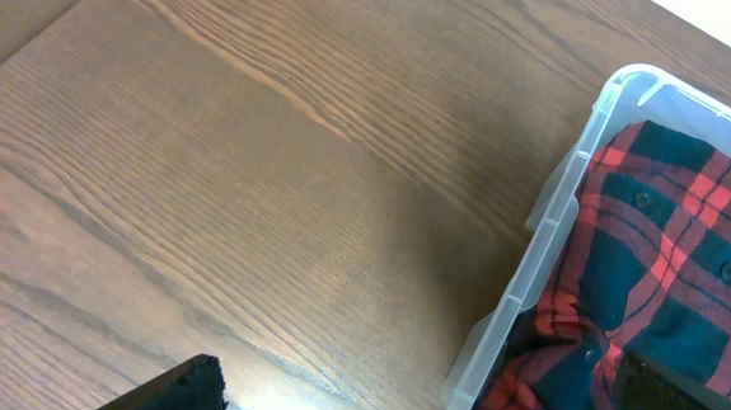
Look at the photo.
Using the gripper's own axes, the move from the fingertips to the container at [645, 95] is 16.2 cm right, 3.1 cm up and 22.2 cm forward.
